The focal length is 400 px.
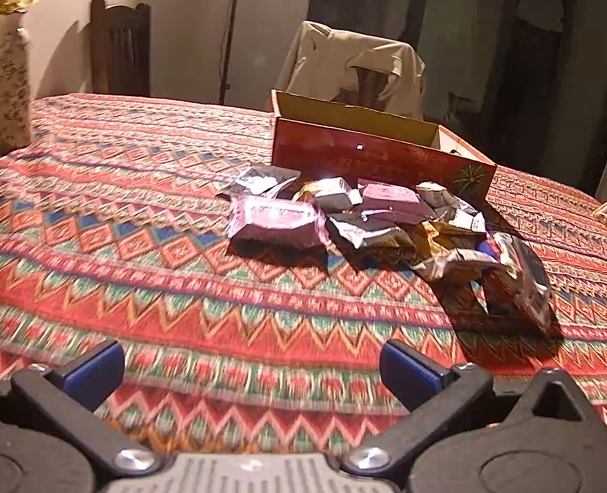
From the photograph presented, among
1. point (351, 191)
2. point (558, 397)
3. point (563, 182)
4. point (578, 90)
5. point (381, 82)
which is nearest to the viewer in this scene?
point (558, 397)

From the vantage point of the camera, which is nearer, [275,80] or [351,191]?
[351,191]

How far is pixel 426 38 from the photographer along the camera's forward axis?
1.944m

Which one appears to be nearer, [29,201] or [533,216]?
[29,201]

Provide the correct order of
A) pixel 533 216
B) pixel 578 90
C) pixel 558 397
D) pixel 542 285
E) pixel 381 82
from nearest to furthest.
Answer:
pixel 558 397 → pixel 542 285 → pixel 533 216 → pixel 381 82 → pixel 578 90

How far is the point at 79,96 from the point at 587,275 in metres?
0.956

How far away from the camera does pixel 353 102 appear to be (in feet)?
4.615

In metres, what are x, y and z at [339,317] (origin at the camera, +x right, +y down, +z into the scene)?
(0.026, 0.050, 0.283)

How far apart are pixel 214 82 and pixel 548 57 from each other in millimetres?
2036

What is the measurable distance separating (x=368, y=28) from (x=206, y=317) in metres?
2.085

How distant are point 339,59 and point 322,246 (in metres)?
1.175

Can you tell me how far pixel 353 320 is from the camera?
283 mm

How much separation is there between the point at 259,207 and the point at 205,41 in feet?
5.294

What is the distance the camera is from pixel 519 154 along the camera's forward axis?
7.505 feet

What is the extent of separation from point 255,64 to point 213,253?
68.48 inches

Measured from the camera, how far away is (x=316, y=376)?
0.751 ft

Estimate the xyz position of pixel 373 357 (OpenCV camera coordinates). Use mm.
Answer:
(46, 72, 253)

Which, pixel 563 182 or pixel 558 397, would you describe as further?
pixel 563 182

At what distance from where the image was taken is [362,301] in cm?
30.4

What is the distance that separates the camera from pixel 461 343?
283 mm

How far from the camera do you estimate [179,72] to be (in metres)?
1.641

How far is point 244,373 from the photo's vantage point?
21.9 centimetres

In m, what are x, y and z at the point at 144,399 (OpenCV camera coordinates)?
(-0.081, 0.080, 0.186)
